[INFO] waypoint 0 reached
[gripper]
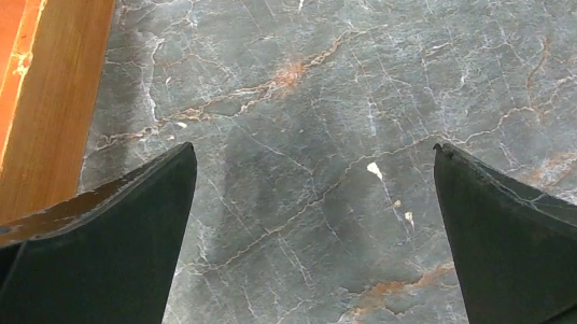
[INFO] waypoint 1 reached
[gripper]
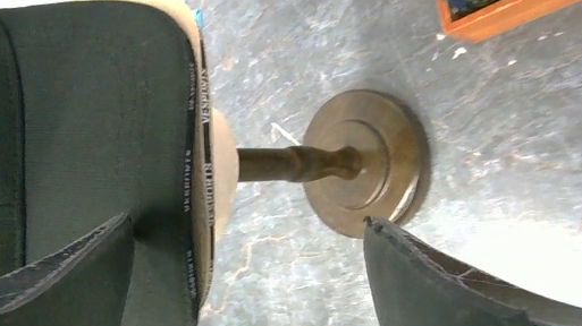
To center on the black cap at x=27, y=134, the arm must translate left.
